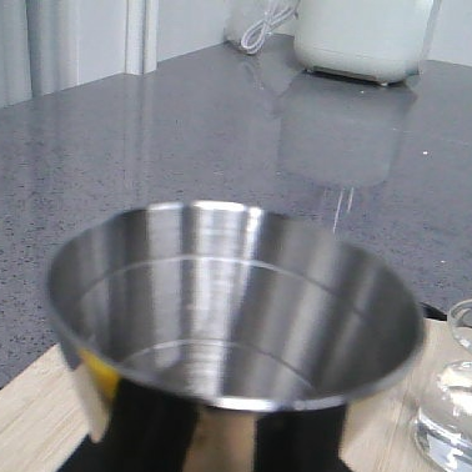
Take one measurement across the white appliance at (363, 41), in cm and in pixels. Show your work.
Actual size ≈ 20.2 cm
Edges: (295, 41), (428, 41)
Apparent size = 428 - 295 = 133 px
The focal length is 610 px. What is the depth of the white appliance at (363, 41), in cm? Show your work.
Distance from the camera = focal length * actual size / apparent size = 610 * 20.2 / 133 = 92.6 cm
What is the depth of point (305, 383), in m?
0.10
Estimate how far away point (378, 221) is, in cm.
51.6
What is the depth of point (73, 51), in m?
0.78
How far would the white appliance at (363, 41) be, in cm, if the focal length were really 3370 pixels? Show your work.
Distance from the camera = focal length * actual size / apparent size = 3370 * 20.2 / 133 = 511.8 cm
